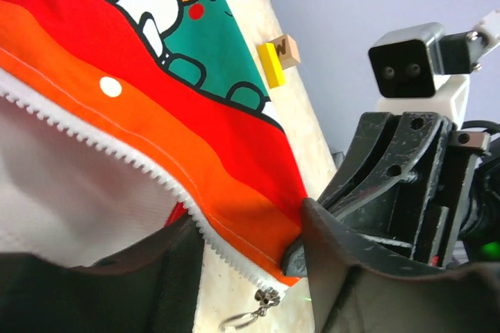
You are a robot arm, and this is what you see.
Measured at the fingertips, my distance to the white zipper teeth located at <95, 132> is 0.078 m.
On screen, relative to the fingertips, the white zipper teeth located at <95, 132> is higher.
